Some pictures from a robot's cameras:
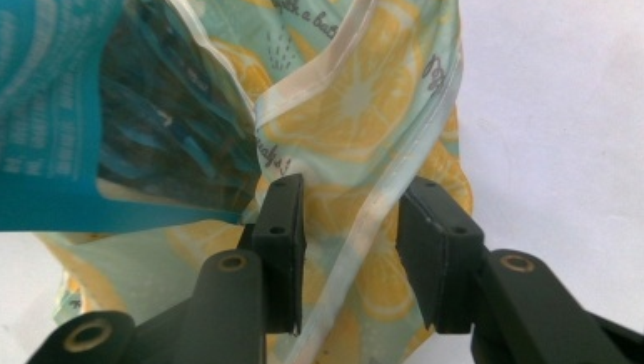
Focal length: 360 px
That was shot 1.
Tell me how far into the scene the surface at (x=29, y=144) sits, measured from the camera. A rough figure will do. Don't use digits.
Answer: Eight centimetres
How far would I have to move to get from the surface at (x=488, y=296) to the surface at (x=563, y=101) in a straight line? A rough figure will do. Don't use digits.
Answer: Twenty centimetres
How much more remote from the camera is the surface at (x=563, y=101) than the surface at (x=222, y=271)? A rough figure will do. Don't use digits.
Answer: Fifteen centimetres
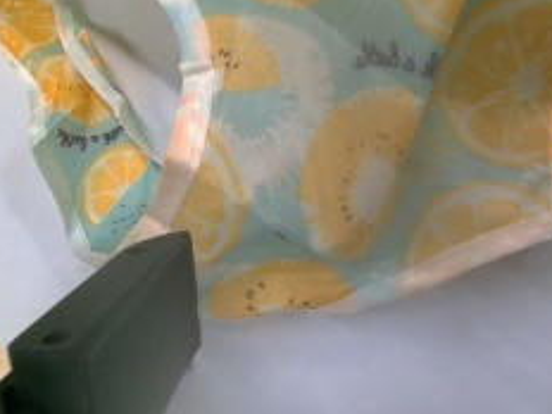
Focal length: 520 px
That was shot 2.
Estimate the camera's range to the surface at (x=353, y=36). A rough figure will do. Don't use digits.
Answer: Twelve centimetres
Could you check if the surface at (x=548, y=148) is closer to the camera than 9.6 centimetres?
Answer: Nope
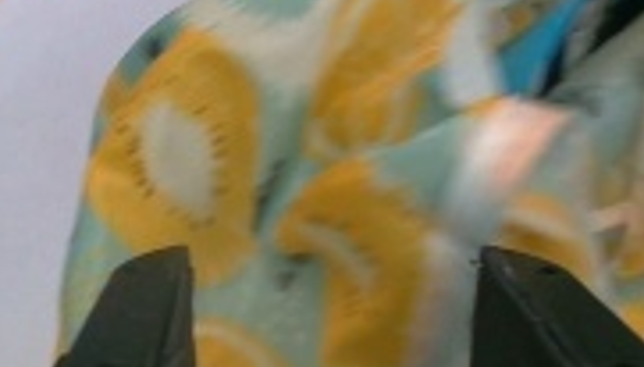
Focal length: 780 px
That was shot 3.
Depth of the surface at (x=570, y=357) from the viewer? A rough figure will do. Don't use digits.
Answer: Eight centimetres
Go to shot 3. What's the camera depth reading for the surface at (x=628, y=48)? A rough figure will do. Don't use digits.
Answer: Nineteen centimetres
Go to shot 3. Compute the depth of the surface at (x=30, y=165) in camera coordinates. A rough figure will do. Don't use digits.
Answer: Thirty-eight centimetres
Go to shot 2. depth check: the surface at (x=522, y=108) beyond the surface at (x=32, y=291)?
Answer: Nope
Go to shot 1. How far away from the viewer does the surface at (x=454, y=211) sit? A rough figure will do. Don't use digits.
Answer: Eight centimetres
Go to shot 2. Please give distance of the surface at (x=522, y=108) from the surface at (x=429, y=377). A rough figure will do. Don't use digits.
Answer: Nine centimetres
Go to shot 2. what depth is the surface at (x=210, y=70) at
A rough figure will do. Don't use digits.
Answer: Thirteen centimetres
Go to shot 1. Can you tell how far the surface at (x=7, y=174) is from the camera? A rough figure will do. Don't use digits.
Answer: Seven centimetres
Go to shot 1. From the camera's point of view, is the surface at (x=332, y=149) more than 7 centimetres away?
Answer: Yep
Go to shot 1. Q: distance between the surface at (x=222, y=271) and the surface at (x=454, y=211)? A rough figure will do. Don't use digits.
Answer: Five centimetres
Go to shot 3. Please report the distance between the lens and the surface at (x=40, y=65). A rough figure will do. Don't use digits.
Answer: Forty-two centimetres
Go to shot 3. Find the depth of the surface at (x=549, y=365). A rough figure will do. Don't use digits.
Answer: Eight centimetres
